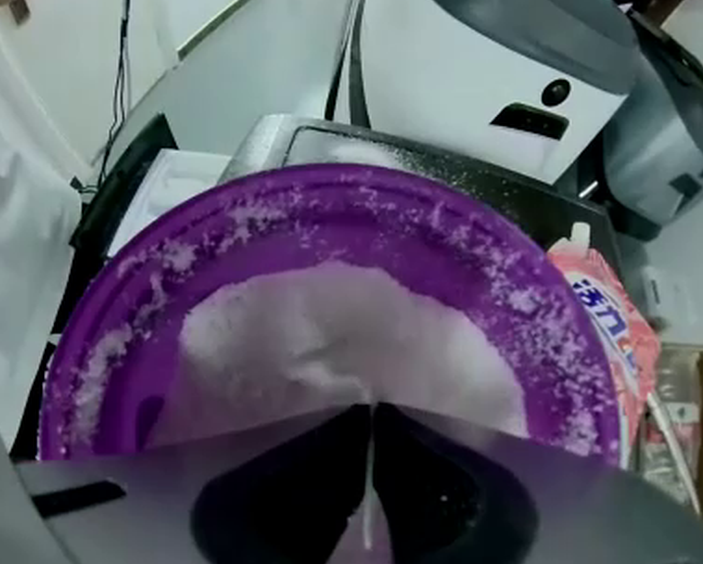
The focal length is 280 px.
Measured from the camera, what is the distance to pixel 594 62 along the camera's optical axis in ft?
0.85

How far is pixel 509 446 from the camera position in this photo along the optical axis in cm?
6.7

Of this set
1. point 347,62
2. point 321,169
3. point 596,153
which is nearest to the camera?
point 321,169

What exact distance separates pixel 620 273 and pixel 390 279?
40.7 centimetres

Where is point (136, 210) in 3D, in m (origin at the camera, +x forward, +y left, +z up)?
(0.290, 0.262, 0.083)

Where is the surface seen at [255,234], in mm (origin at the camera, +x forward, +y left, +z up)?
(114, 41, 20)

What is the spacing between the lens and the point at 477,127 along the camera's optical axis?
1.321 feet

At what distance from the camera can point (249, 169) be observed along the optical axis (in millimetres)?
273

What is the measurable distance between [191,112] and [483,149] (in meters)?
1.69

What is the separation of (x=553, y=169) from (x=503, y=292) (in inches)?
23.27

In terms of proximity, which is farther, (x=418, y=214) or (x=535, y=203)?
(x=535, y=203)

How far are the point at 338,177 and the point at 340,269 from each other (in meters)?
0.04

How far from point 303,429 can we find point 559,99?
1.783 ft

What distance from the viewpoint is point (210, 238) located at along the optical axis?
111 millimetres

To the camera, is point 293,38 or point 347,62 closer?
point 347,62

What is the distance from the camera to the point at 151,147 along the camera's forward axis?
0.991ft

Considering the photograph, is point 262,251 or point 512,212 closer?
point 262,251

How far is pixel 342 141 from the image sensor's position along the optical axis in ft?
0.99

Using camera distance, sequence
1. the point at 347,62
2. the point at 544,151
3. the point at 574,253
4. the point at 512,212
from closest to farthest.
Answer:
1. the point at 574,253
2. the point at 512,212
3. the point at 544,151
4. the point at 347,62

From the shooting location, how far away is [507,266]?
109 mm

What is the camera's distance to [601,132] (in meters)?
0.59

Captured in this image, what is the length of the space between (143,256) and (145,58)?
2.25 m

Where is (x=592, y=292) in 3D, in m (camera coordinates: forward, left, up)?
(0.226, -0.241, -0.013)
